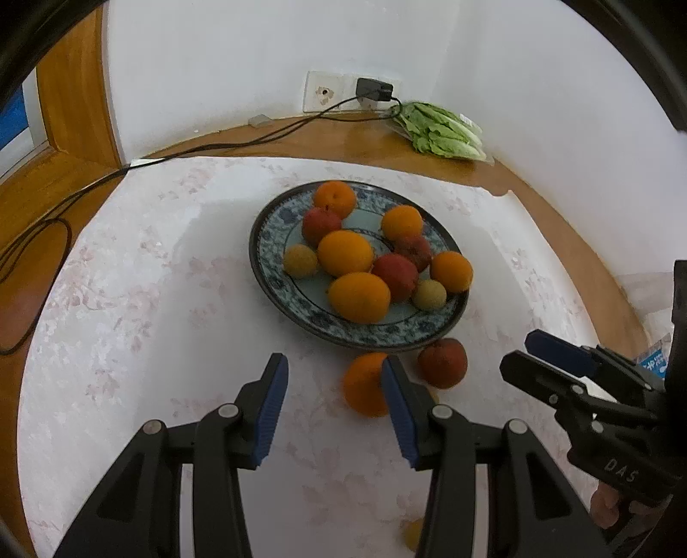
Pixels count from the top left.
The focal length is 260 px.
Prompt: The red fruit at (443, 362) or the blue patterned plate at (269, 232): which one is nearer the camera? Answer in a sentence.
Response: The red fruit is nearer the lens.

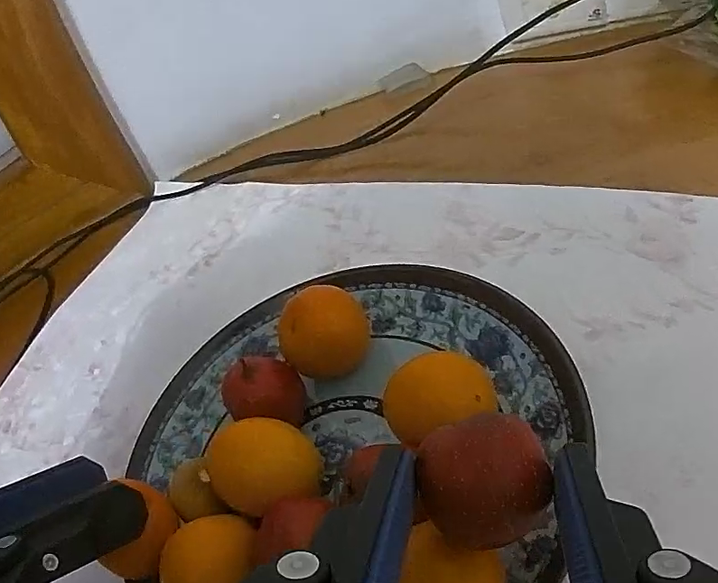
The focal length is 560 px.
Prompt: The red apple at (481, 479) or the blue-patterned plate at (540, 362): which one is nearer the camera? Answer in a sentence.
Response: The red apple is nearer the lens.

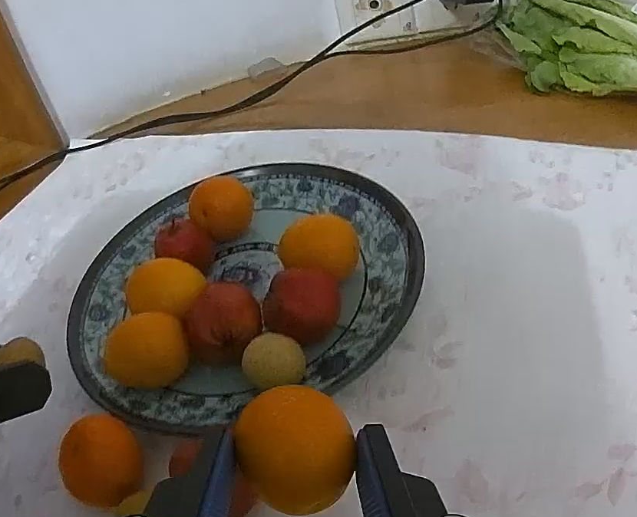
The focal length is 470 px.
Prompt: Pixel (629, 152) or the plate at (405, 263): which one is nearer the camera? Answer in a sentence.
Response: The plate at (405, 263) is nearer the lens.

